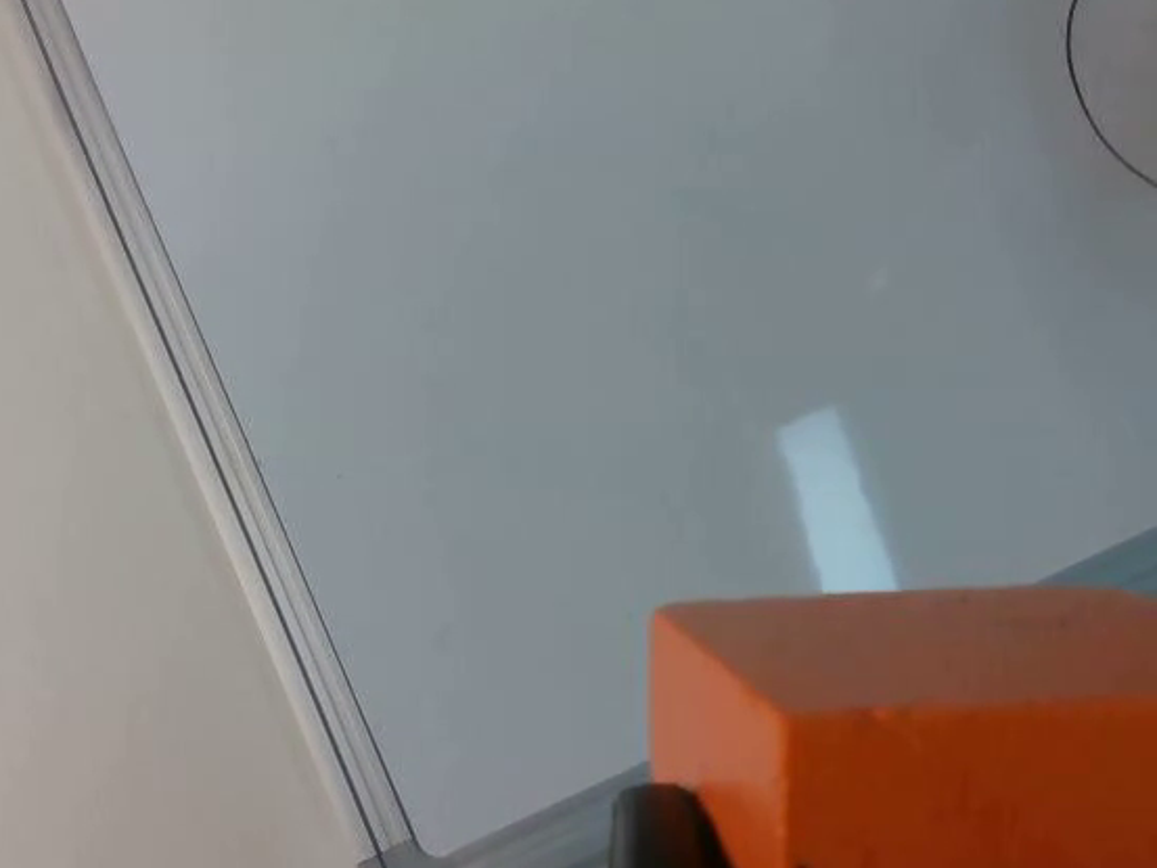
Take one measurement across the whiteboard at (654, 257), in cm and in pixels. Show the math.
Real span ≈ 27.9 cm
Edge pixels: (239, 429), (1068, 86)
Apparent span = √((1068 − 239)² + (429 − 86)²) = 897 px
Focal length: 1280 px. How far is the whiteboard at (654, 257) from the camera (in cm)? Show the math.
Distance from the camera = focal length × real span ÷ apparent span = 1280 × 27.9 ÷ 897 = 39.8 cm
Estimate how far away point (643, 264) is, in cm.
38.8
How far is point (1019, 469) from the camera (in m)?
0.38
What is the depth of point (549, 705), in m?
0.36
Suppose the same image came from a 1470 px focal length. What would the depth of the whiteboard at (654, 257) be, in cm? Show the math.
Distance from the camera = focal length × real span ÷ apparent span = 1470 × 27.9 ÷ 897 = 45.7 cm
